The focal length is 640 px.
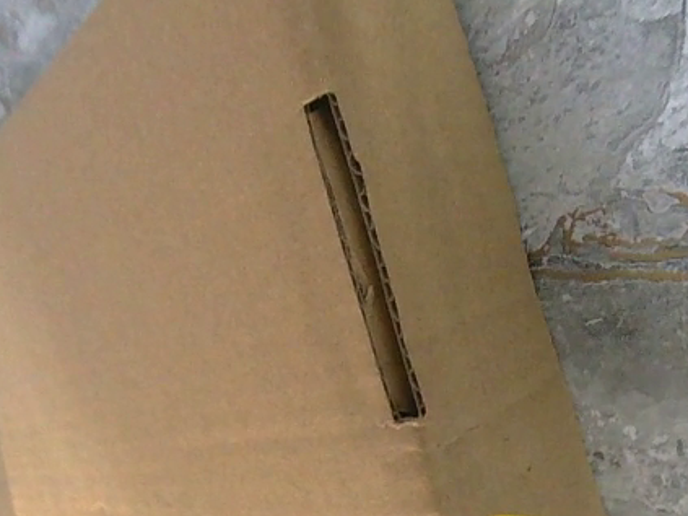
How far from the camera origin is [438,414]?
4.31 inches

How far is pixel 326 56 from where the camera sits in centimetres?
11.3

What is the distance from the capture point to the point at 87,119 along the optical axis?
173 mm

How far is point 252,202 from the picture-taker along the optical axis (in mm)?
128

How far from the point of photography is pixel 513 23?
0.146 meters

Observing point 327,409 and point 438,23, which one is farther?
point 438,23

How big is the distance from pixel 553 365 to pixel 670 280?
0.104 ft

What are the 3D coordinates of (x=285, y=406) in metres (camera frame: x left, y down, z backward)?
(0.012, 0.031, -0.129)

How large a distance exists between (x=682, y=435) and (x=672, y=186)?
53 mm

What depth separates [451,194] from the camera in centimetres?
12.9

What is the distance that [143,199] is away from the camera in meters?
0.158

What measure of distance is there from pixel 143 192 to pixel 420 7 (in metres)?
0.077

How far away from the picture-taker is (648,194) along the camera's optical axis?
0.130 meters

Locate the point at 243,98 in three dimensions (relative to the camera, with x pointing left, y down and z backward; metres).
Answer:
(0.019, -0.031, -0.126)

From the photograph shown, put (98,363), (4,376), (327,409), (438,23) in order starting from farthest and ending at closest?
(4,376), (98,363), (438,23), (327,409)

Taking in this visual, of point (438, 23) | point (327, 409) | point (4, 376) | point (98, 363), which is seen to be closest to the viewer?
point (327, 409)

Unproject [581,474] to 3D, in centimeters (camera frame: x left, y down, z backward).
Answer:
(-5.4, 4.9, -13.9)

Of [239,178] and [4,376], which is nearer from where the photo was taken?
[239,178]

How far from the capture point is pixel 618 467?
0.140m

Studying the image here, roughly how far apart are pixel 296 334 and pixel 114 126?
3.07 inches

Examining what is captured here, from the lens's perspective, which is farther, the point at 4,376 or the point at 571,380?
the point at 4,376

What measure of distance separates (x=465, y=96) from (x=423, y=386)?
0.069m
